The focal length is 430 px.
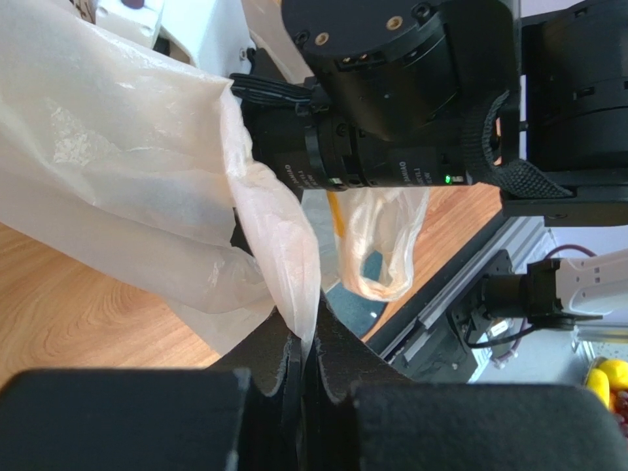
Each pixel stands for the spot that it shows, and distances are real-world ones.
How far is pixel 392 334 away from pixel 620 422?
558mm

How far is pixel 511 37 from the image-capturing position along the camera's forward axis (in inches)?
4.87

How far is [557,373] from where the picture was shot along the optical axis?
773 mm

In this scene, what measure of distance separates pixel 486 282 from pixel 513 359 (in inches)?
6.03

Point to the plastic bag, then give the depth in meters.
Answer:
(108, 196), 0.153 meters

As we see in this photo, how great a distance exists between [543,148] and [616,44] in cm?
4.0

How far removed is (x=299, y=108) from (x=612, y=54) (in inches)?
4.82

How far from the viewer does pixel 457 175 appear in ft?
0.582

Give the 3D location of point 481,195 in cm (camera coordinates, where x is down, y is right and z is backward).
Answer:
(-6.3, 26.7, -68.1)

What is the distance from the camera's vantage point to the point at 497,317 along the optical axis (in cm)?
61.7

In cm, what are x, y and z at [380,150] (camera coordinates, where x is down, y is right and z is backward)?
(-3.6, 2.8, -18.4)

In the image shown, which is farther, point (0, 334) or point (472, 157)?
point (0, 334)

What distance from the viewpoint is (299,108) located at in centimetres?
20.1

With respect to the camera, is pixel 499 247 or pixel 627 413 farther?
pixel 627 413

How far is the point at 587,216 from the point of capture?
0.165m

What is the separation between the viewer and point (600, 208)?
0.514 ft

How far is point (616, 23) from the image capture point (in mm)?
150
